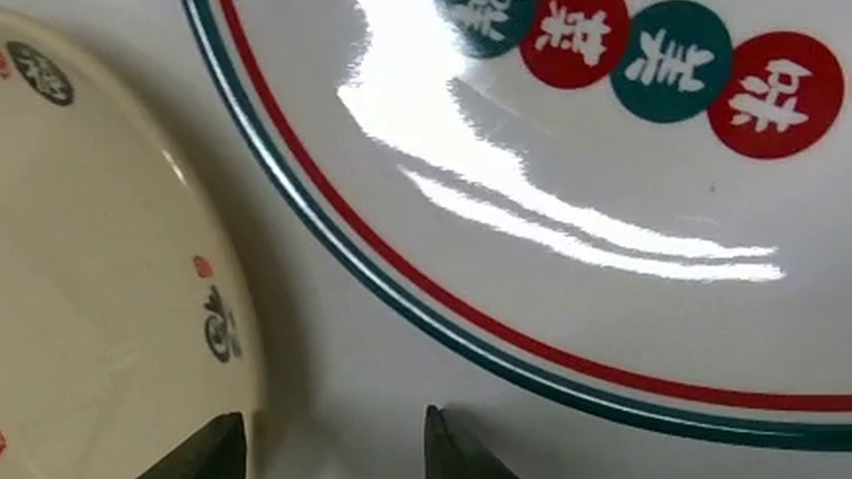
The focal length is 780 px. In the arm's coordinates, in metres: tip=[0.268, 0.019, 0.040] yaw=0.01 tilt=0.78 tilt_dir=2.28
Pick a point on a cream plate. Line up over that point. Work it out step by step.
Cream plate: at (42, 284)
Spot straight below the gripper: (375, 401)
Gap right in the picture ≈ -0.102 m
Gap up in the picture ≈ 0.013 m
Picture right, in the arm's axes = (cos(yaw), sin(yaw)) = (cos(0.01), sin(0.01)) = (1.000, 0.010)
Picture up, in the arm's axes = (-sin(yaw), cos(yaw)) = (-0.010, 1.000)
Move = gap right × picture right + gap up × picture up = -0.102 × (1.000, 0.010) + 0.013 × (-0.010, 1.000) = (-0.102, 0.012) m
Goal = tip + move = (0.268, 0.019) + (-0.102, 0.012) = (0.166, 0.031) m
Length of the move = √((-0.102)² + 0.012²) = 0.103 m
Lined up to begin with (within 0.02 m)? 0.103 ≥ 0.02, so no
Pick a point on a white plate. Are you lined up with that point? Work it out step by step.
White plate: at (628, 116)
Spot straight below the gripper: (375, 401)
Gap right in the picture ≈ 0.048 m
Gap up in the picture ≈ 0.058 m
Picture right, in the arm's axes = (cos(yaw), sin(yaw)) = (cos(0.01), sin(0.01)) = (1.000, 0.010)
Picture up, in the arm's axes = (-sin(yaw), cos(yaw)) = (-0.010, 1.000)
Move = gap right × picture right + gap up × picture up = 0.048 × (1.000, 0.010) + 0.058 × (-0.010, 1.000) = (0.047, 0.058) m
Goal = tip + move = (0.268, 0.019) + (0.047, 0.058) = (0.315, 0.077) m
Length of the move = √(0.047² + 0.058²) = 0.075 m
Lined up (within 0.02 m)? 0.075 ≥ 0.02, so no
